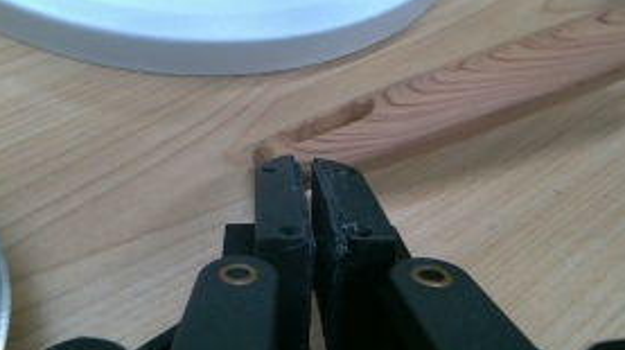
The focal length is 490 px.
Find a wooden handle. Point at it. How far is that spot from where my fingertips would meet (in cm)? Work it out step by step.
Where the fingertips would meet: at (298, 200), depth ≈ 11.2 cm
Wooden handle: at (465, 95), depth ≈ 11.3 cm
Ahead = object depth − fingertip depth = 11.3 − 11.2 = 0.1 cm
Right of the fingertips ≈ 3.9 cm
Down from the fingertips ≈ -2.4 cm
Total distance = √(ahead² + right² + down²) = √(0.1² + 3.9² + (-2.4)²) = 4.6 cm
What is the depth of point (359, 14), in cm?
13.5
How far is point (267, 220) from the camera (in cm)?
7.8
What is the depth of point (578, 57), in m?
0.12
